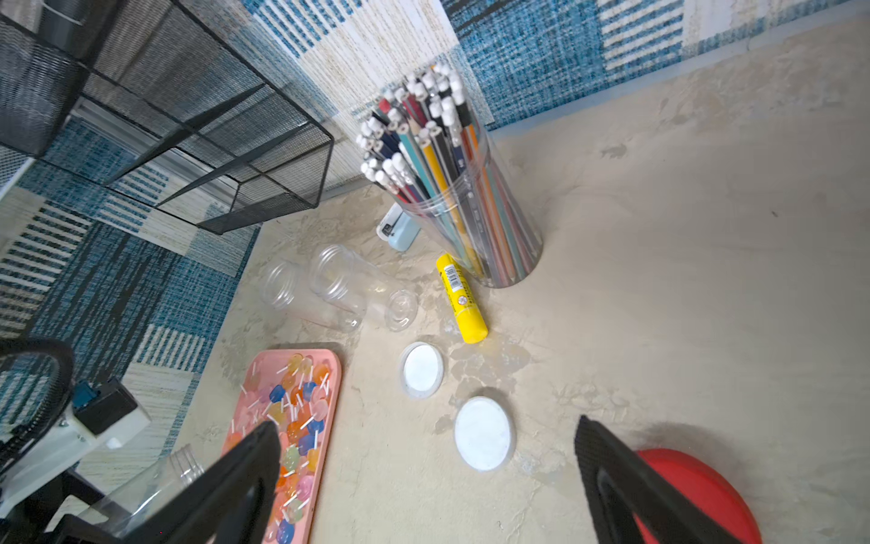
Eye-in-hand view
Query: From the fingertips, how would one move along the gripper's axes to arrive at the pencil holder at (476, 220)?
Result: 34 mm to the right, then 13 mm up, then 169 mm forward
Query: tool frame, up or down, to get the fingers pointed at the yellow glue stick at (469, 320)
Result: Down
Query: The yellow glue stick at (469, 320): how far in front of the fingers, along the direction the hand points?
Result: 189 mm
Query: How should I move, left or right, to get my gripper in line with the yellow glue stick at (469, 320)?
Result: Right
